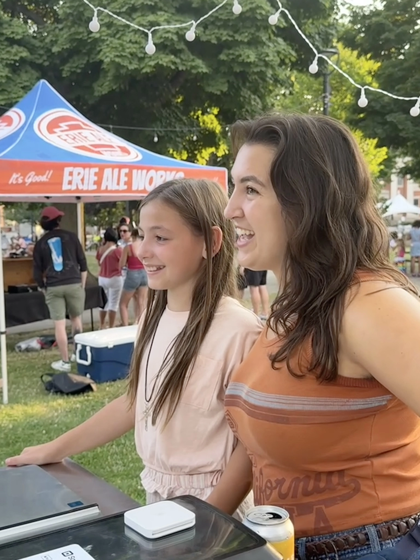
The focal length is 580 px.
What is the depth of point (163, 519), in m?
0.854
